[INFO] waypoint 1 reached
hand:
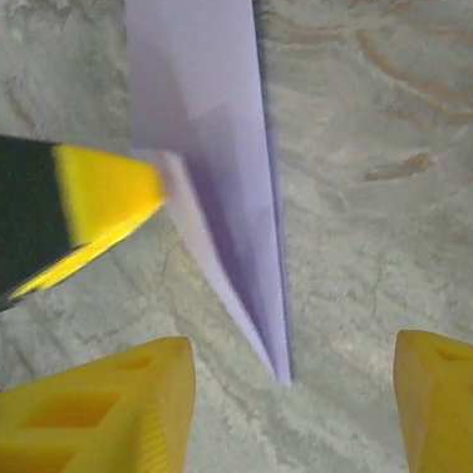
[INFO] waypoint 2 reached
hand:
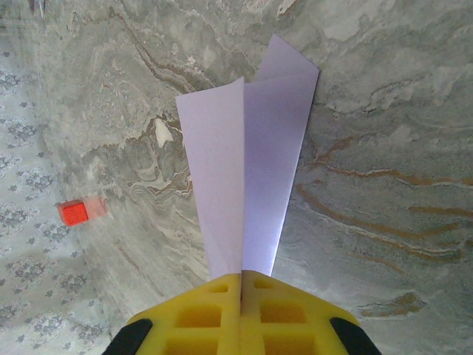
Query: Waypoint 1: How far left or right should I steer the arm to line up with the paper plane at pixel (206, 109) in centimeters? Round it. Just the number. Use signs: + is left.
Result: 4
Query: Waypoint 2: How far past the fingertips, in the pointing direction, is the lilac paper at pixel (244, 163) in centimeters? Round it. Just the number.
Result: 3
